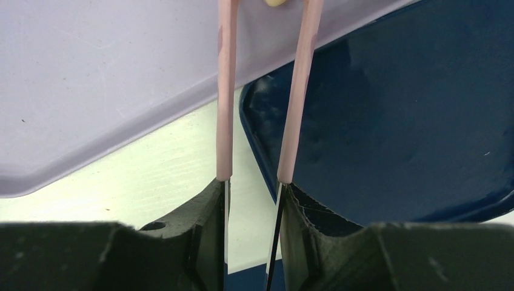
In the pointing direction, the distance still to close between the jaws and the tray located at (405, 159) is 2.7 cm.
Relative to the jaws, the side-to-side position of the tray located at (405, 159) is 10.7 cm to the right.
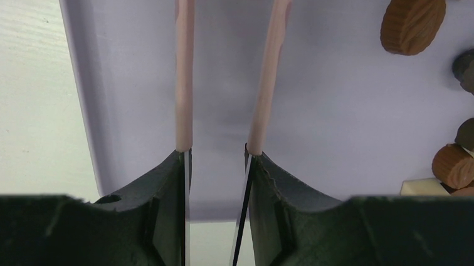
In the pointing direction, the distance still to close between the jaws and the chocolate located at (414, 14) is 4.2 cm.
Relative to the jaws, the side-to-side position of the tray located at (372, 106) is 9.9 cm to the right.
